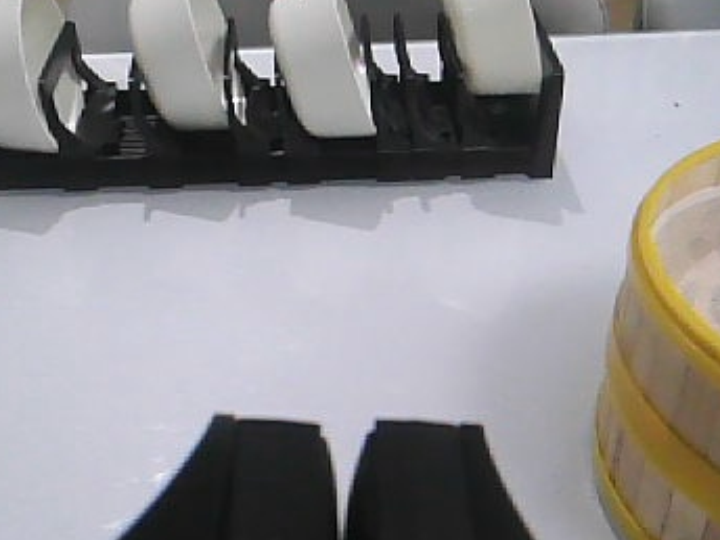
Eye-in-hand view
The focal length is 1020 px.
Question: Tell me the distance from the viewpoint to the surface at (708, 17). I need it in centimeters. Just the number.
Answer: 97.5

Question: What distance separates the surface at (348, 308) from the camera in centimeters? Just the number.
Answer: 59.5

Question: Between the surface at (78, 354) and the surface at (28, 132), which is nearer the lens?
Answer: surface at (78, 354)

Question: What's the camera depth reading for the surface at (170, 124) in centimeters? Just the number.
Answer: 69.2

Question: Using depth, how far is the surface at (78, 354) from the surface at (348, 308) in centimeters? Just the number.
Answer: 15.3

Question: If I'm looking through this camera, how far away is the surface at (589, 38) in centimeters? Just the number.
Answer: 88.5

